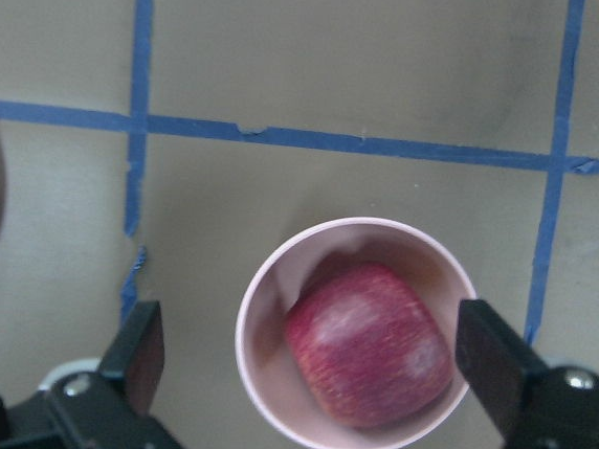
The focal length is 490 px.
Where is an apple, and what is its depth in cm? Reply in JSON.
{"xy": [370, 348], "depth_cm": 22.2}
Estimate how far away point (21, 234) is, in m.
0.266
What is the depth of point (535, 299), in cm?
29.5
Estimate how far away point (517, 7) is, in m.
0.274
